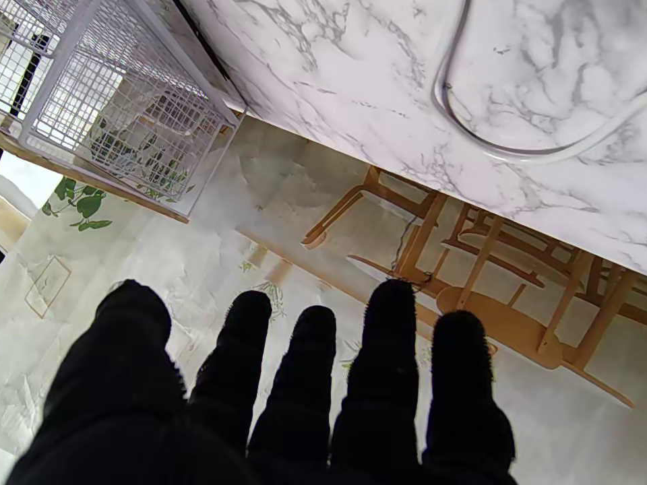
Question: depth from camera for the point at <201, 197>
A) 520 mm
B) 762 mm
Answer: B

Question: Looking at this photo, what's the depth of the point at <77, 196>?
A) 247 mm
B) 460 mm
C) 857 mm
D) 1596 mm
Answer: C

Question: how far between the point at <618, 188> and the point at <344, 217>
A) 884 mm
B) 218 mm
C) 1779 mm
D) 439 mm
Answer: D

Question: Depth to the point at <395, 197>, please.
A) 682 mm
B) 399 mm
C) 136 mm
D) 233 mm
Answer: A

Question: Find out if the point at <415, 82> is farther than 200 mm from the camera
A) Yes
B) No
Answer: A

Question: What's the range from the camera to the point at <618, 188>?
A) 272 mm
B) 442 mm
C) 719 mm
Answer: A

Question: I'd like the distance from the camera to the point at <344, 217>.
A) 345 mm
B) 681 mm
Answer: B

